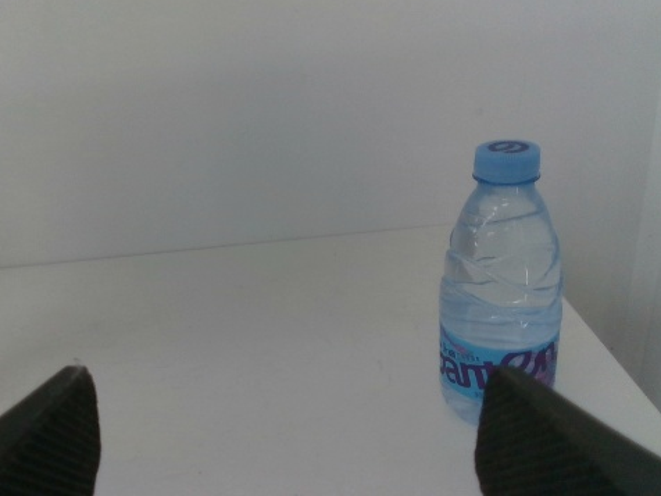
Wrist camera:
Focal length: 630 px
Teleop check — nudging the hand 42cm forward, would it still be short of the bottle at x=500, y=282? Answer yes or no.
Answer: No
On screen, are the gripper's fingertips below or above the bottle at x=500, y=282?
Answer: Below
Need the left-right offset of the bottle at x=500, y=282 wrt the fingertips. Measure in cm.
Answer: Right by 12.5cm
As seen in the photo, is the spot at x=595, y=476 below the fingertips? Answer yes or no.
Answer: Yes
